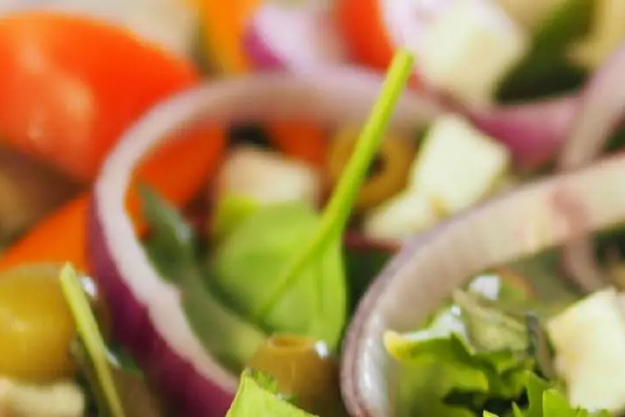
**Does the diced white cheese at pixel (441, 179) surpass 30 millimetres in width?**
no

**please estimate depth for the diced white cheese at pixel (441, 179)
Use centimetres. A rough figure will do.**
25 centimetres

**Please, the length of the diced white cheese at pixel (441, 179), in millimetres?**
24 millimetres

